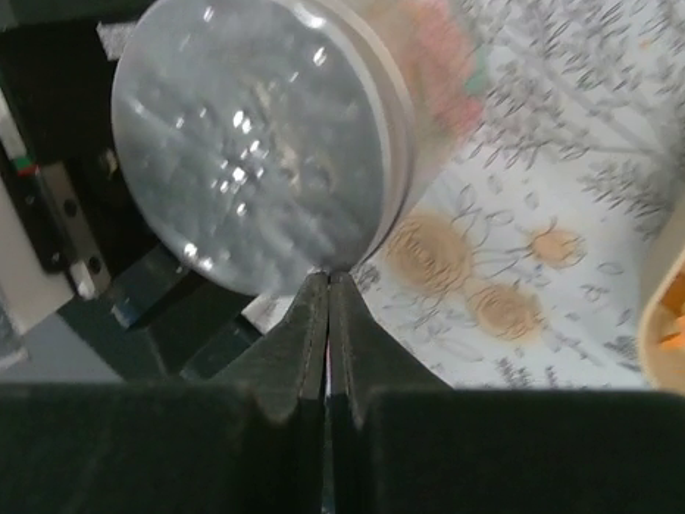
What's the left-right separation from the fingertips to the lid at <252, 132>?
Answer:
left 2.0 centimeters
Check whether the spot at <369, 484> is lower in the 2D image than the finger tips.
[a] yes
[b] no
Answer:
a
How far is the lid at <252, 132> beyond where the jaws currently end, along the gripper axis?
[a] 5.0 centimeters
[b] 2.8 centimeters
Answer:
b
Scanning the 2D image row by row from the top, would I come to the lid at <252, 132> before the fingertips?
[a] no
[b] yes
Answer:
b
